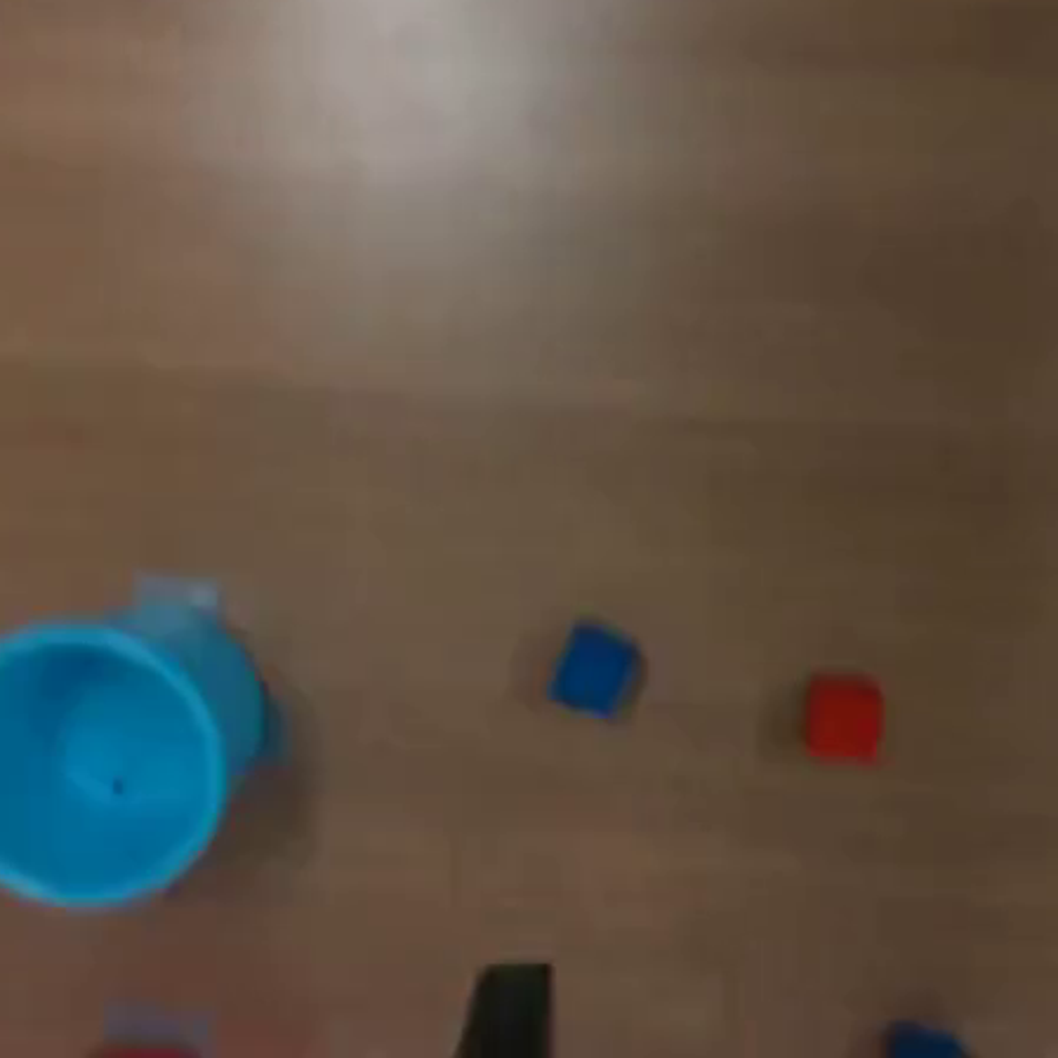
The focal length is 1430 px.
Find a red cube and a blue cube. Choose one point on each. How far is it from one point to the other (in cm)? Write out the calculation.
Red cube: at (844, 703), depth: about 52.1 cm
Blue cube: at (599, 668), depth: about 52.0 cm
Offset across the image: about 9.0 cm
Depth offset = 52.1 - 52.0 = 0.1 cm
Distance = sqrt(offset across the image^2 + depth offset^2) = sqrt(9.0^2 + 0.1^2) = 9.0 cm
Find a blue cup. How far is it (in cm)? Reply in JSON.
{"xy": [90, 745], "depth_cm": 54.9}
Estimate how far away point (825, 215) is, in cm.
52.3
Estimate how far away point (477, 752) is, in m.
0.553
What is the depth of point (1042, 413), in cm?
53.1
